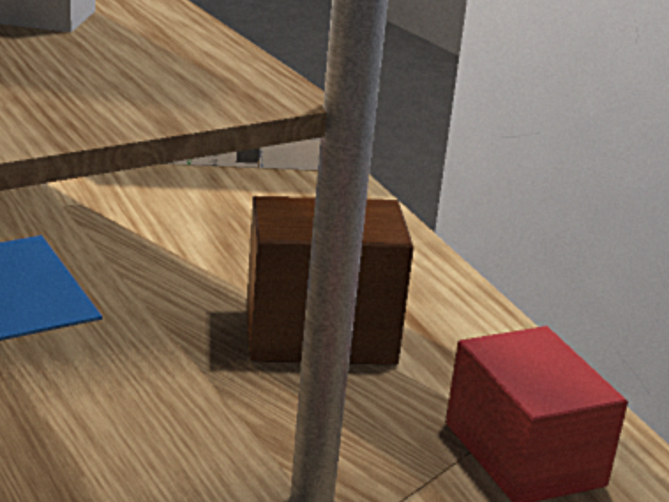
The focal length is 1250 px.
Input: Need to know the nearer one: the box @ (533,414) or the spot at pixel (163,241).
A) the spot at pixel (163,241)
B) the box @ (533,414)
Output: B
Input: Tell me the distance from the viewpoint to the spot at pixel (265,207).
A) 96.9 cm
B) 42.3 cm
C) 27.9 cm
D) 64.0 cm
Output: D
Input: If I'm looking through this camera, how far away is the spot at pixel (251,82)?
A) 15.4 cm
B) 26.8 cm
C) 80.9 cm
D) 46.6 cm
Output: D
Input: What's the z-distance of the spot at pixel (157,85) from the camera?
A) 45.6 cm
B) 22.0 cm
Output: A
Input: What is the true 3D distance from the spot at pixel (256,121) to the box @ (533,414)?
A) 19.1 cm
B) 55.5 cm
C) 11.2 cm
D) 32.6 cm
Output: A
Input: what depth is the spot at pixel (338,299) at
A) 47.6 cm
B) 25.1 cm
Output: A
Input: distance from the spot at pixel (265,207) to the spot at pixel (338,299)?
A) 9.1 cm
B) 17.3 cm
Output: B
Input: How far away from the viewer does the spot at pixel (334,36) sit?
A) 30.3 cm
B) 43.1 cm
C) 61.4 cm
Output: B
